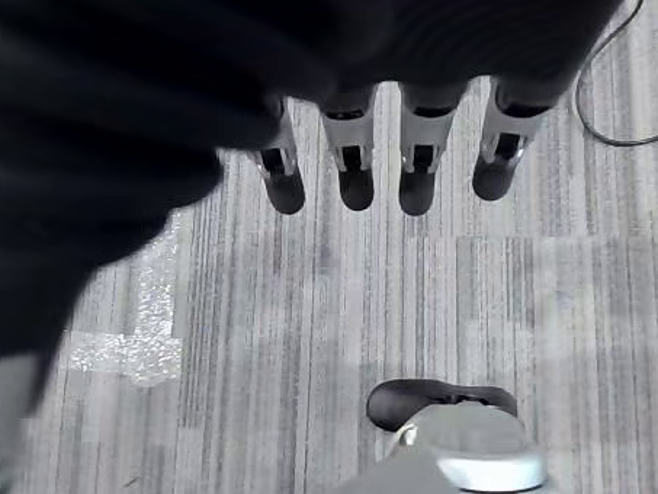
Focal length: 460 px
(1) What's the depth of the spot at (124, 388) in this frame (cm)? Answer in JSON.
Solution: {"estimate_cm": 62}
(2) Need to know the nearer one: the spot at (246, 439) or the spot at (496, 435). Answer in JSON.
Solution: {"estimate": "spot at (496, 435)"}
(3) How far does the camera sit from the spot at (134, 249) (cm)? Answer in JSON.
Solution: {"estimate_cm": 11}
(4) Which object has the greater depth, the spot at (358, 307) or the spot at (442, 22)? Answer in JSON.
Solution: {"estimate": "spot at (358, 307)"}
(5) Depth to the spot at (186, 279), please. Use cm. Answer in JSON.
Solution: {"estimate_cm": 62}
